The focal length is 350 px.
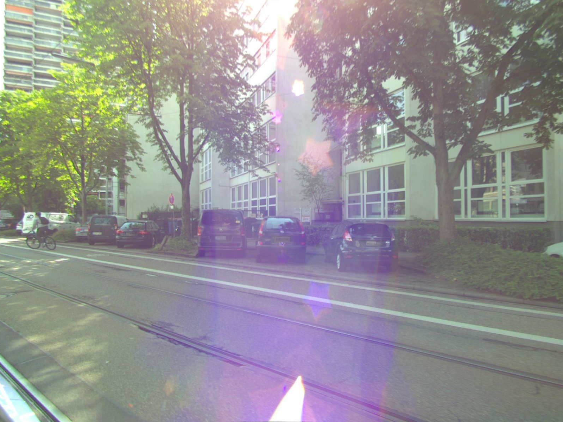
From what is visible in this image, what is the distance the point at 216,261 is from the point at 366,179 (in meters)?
11.6

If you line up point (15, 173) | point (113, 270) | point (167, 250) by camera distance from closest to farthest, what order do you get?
point (113, 270)
point (167, 250)
point (15, 173)

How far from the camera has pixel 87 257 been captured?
14023mm

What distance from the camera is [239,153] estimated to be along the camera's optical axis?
774 inches

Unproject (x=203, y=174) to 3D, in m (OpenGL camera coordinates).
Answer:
(-7.90, 3.57, -35.38)

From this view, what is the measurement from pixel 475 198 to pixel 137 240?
52.8 feet

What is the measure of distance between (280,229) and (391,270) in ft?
13.0

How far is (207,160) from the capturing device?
33.8m

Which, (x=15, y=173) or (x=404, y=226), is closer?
(x=404, y=226)

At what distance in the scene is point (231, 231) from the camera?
518 inches

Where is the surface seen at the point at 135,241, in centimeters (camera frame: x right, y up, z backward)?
(-724, -146, -1731)

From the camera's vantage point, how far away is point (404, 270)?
1041cm

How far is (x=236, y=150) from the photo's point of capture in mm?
17923

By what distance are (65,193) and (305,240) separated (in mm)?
34899

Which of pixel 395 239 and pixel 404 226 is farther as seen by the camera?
pixel 404 226

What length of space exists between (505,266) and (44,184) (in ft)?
131

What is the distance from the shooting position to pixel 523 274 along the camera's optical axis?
23.2ft

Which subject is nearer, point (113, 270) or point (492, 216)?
point (113, 270)

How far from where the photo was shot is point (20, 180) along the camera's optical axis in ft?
111

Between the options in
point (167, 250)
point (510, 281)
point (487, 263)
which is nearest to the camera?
point (510, 281)

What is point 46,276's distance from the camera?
904cm

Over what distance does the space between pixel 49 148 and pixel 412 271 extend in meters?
24.6

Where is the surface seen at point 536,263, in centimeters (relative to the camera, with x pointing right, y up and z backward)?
(512, -103, -711)
